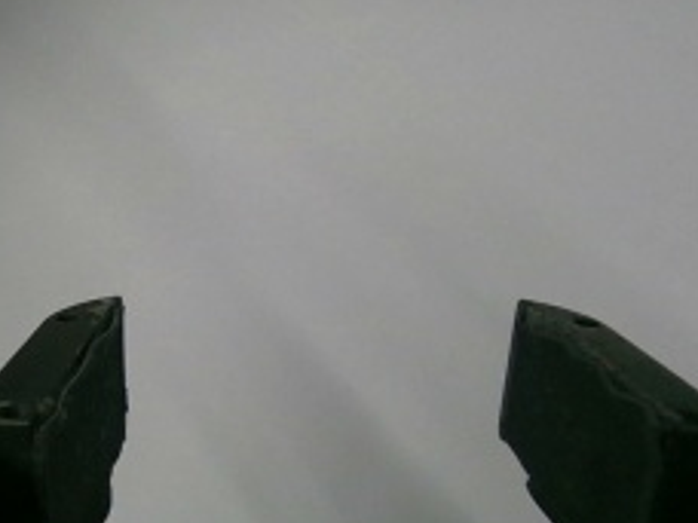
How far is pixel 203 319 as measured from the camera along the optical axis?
0.693ft

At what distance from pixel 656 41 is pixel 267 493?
0.687 feet

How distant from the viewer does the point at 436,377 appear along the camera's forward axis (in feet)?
0.64

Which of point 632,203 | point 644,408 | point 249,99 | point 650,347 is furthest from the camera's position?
point 249,99

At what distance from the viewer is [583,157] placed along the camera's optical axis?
9.17 inches

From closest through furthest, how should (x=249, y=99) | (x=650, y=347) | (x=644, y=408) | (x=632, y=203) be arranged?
(x=644, y=408)
(x=650, y=347)
(x=632, y=203)
(x=249, y=99)

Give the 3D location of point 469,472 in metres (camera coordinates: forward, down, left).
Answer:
(0.178, 0.055, -0.031)

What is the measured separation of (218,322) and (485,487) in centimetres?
9.3

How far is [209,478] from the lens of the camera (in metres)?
0.18

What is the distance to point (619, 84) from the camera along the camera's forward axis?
250 millimetres

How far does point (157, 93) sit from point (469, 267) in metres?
0.15

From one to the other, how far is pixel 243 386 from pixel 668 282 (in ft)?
0.41

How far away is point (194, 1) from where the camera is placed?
30.8 cm

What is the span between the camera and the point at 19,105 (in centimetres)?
28.2

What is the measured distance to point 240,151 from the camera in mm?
251

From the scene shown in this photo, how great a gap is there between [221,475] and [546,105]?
0.17 m

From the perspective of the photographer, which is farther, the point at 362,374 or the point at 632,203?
the point at 632,203

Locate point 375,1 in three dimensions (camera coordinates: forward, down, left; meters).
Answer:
(0.292, -0.110, -0.010)

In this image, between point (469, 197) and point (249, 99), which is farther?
point (249, 99)

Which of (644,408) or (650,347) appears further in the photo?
(650,347)

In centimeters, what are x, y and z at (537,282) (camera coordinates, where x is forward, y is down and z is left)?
(20.8, 0.7, -5.5)

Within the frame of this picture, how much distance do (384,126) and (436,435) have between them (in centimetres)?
11.8

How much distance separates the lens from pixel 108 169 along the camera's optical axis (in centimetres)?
25.4
